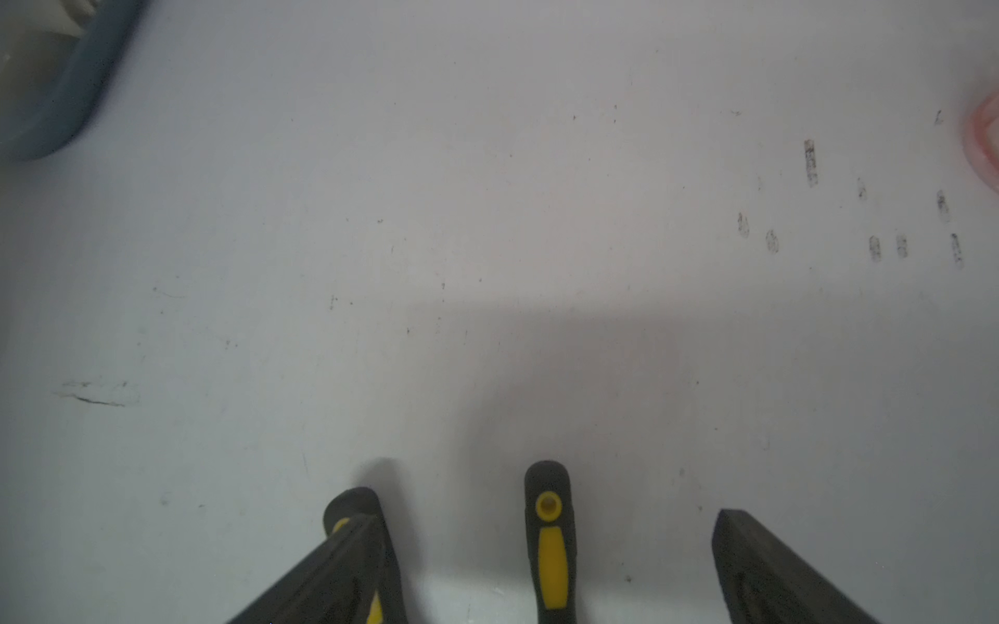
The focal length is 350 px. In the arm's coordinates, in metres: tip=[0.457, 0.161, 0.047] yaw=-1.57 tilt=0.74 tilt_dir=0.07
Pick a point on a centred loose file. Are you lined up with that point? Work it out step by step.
Centred loose file: pixel (550, 544)
Spot straight below the gripper: (535, 510)
Gap right in the picture ~ 0.005 m
Gap up in the picture ~ -0.008 m
Picture right, in the arm's axes = (cos(yaw), sin(yaw)) = (cos(-1.57), sin(-1.57)) = (0.001, -1.000)
Picture up, in the arm's axes = (-sin(yaw), cos(yaw)) = (1.000, 0.001)
Move = gap right * picture right + gap up * picture up = 0.005 * (0.001, -1.000) + (-0.008) * (1.000, 0.001) = (-0.008, -0.005) m
Goal = tip + move = (0.457, 0.161) + (-0.008, -0.005) = (0.449, 0.156) m
Distance to move = sqrt((-0.008)**2 + (-0.005)**2) = 0.009 m
Lined up (within 0.02 m)? 0.009 < 0.02, so yes
